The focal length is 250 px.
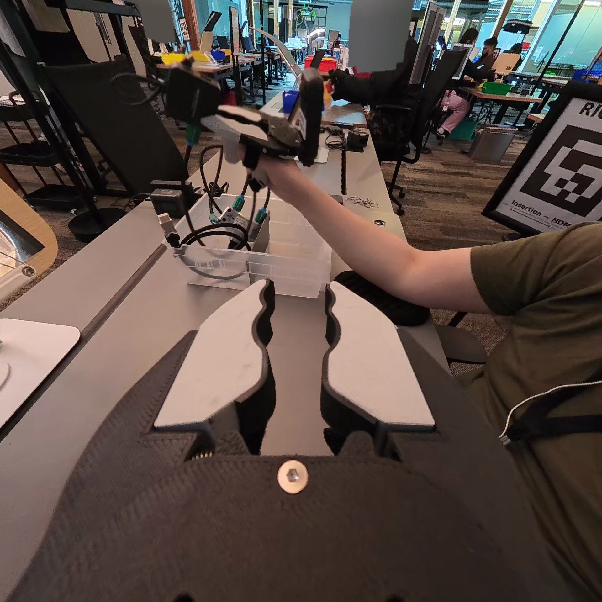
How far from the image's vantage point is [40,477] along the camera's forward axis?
278 mm

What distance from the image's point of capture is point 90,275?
50.9 centimetres

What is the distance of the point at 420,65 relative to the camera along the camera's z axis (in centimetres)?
142.1

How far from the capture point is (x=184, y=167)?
1.175 metres

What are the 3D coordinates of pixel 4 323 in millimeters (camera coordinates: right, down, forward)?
(-480, 37, 410)

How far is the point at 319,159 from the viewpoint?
1170mm

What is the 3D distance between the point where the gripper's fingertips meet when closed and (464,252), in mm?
390

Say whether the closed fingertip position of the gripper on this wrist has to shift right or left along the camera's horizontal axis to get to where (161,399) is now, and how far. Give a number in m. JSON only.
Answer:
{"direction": "left", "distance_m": 0.037}

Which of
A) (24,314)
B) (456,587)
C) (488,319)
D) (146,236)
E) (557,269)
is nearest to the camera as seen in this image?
(456,587)

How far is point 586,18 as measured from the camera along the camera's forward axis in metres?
3.959

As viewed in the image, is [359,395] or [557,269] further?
[557,269]

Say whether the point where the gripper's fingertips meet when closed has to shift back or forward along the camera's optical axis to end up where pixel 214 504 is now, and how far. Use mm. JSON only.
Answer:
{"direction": "back", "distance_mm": 99}

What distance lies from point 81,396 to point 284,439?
11.02 inches

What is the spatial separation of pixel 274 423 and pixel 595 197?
84.1cm

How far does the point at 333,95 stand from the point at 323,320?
2450 mm

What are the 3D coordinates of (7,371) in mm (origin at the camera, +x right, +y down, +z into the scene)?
(-408, 98, 352)

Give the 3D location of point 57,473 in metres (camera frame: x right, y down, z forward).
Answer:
(-0.271, 0.192, 0.281)

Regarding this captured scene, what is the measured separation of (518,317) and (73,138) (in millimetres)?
2932

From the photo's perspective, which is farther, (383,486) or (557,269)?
(557,269)

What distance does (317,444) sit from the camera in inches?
12.52

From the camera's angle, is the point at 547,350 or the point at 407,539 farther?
the point at 547,350

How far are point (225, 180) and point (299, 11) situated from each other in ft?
21.548

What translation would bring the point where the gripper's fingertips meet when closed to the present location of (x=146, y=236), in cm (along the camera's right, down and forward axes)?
(-37.6, -15.0, 47.2)

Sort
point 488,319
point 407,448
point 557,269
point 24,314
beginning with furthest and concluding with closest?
point 488,319 > point 24,314 > point 557,269 > point 407,448

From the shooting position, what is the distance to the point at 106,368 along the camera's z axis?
370 millimetres

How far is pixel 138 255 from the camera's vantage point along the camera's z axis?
562mm

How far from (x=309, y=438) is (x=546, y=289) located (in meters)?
0.367
